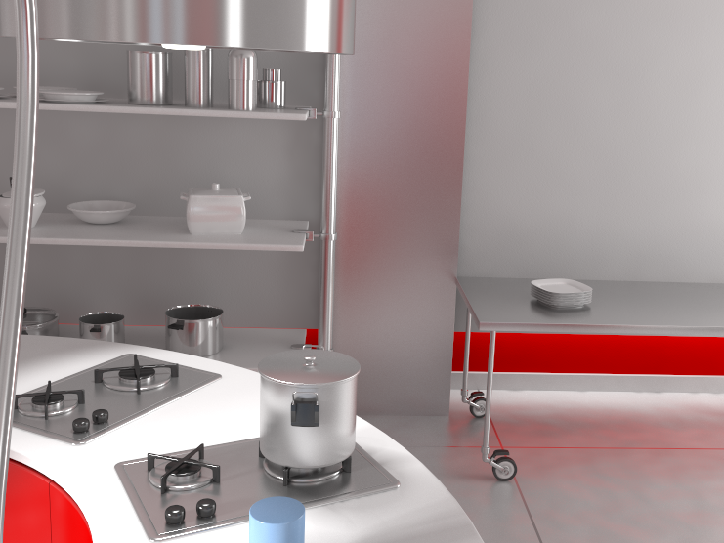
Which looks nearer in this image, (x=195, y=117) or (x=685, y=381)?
(x=195, y=117)

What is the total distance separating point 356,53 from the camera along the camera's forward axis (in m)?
3.73

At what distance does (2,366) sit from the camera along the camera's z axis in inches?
20.2

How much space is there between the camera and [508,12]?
12.4ft

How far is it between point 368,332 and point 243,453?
234 cm

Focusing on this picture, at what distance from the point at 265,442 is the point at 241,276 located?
2.47 metres

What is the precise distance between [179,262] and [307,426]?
2.59 meters

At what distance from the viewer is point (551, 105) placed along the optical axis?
12.7 feet

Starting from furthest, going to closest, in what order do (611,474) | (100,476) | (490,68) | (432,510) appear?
(490,68) > (611,474) > (100,476) > (432,510)

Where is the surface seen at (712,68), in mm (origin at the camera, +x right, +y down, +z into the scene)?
(1600, -924, 3841)

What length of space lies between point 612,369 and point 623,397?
6.3 inches

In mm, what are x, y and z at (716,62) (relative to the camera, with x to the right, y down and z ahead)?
(1616, -955, 3835)

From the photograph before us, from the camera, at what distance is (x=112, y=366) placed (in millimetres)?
2151

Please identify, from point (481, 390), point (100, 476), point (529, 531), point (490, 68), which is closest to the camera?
point (100, 476)

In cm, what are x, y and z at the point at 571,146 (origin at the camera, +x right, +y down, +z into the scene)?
(96, -58, 391)

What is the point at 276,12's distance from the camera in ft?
4.57

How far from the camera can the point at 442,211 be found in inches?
154

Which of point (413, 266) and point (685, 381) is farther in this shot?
point (685, 381)

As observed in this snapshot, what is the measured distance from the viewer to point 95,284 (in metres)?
4.02

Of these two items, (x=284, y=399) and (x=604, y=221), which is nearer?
(x=284, y=399)

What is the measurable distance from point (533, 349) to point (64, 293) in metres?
2.30

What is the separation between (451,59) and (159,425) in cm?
242

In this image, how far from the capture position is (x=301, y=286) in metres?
4.04
